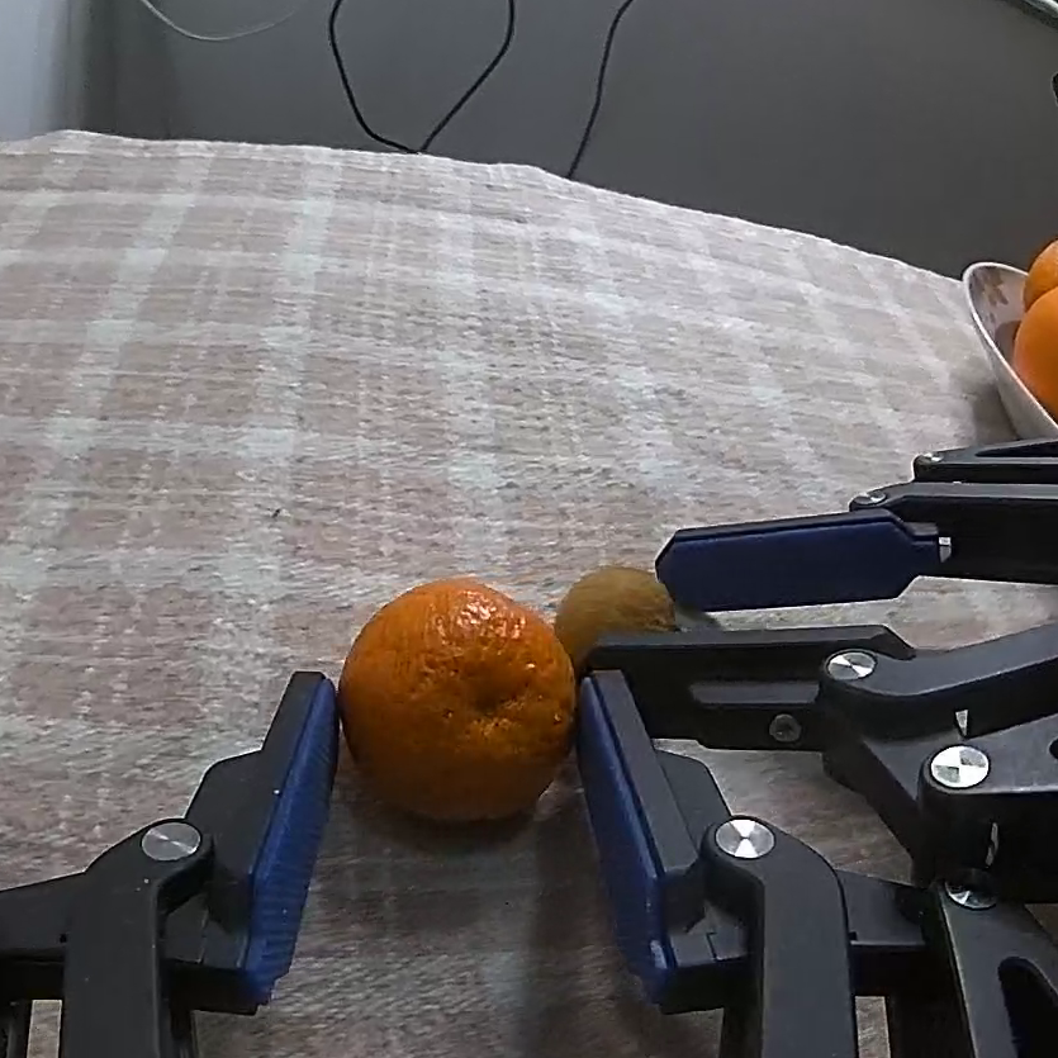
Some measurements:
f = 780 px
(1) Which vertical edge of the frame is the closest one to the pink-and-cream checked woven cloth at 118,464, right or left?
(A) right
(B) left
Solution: B
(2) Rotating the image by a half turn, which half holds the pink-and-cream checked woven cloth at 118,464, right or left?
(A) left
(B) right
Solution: B
